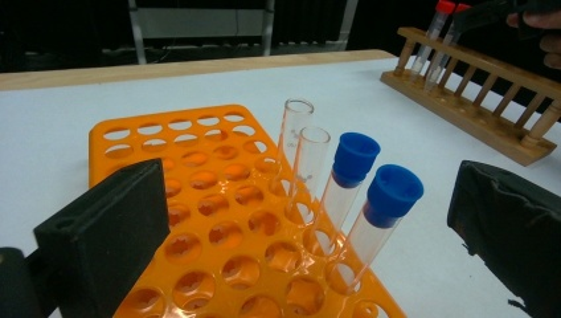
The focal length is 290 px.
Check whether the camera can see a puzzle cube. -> no
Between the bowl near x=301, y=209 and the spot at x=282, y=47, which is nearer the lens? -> no bowl in view
